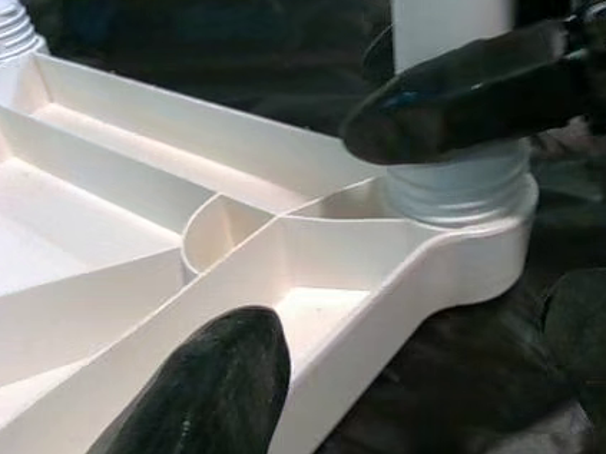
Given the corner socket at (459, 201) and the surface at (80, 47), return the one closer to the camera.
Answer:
the corner socket at (459, 201)
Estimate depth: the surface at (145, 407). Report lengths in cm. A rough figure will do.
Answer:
about 7 centimetres
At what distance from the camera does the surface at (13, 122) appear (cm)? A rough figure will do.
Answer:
about 28 centimetres
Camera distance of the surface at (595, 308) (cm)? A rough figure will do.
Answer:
about 8 centimetres
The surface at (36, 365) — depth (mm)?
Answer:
about 170 millimetres
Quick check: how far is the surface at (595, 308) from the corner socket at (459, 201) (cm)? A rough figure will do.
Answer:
about 7 centimetres
